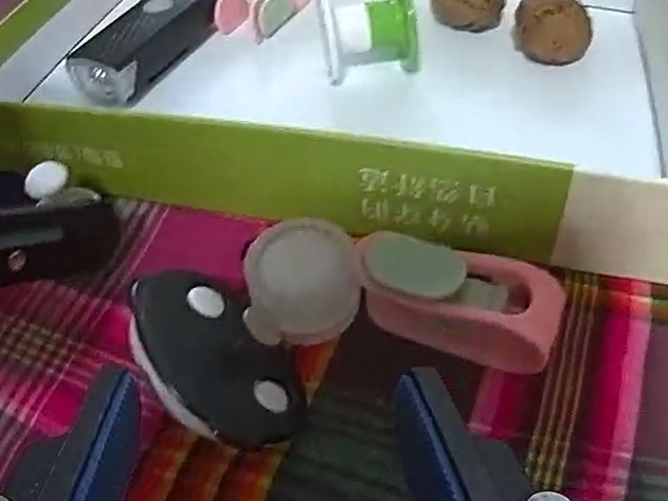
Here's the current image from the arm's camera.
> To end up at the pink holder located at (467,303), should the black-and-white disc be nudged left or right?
Right
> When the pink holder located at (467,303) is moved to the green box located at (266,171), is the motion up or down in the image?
Up
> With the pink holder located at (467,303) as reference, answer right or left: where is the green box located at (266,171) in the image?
Left
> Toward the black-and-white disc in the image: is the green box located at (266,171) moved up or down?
Down
